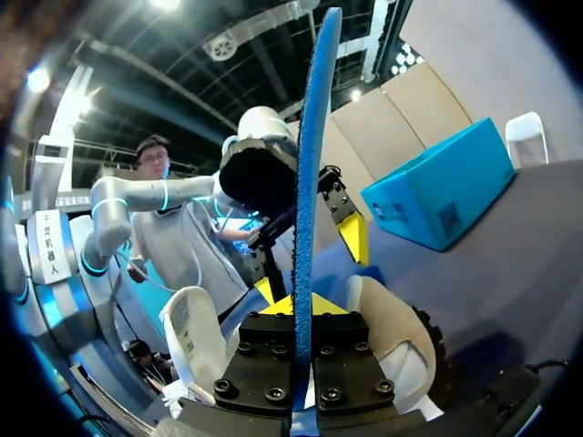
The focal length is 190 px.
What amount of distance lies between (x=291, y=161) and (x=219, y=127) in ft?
18.383

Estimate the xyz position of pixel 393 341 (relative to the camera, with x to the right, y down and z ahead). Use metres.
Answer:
(0.041, 0.054, 0.069)

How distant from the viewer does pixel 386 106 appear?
1907 mm

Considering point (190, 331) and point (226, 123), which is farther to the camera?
point (226, 123)

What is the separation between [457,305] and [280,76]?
5450 mm

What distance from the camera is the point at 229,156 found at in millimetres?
169

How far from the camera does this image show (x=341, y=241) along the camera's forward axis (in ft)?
2.553

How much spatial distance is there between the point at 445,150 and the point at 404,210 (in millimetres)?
139

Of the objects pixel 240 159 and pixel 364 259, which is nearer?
pixel 364 259

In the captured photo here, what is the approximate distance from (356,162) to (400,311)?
2.200 m

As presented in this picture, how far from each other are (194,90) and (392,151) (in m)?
4.219

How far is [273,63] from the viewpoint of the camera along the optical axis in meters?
3.351

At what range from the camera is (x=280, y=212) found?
0.748 feet

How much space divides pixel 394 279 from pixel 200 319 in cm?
27.9

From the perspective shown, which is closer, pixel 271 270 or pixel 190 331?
pixel 190 331

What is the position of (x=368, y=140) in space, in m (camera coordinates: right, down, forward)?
(0.759, -0.992, 2.047)

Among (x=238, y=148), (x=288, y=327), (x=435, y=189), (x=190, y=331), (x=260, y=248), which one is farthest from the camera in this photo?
(x=435, y=189)

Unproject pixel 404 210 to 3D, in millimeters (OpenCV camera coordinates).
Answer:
(186, -25, 322)

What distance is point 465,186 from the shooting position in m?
0.232

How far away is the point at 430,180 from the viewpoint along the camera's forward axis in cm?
23.8

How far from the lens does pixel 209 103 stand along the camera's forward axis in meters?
3.594

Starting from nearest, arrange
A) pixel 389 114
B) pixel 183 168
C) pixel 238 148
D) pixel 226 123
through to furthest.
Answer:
pixel 238 148, pixel 389 114, pixel 226 123, pixel 183 168

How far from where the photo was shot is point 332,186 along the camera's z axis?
18.3 cm
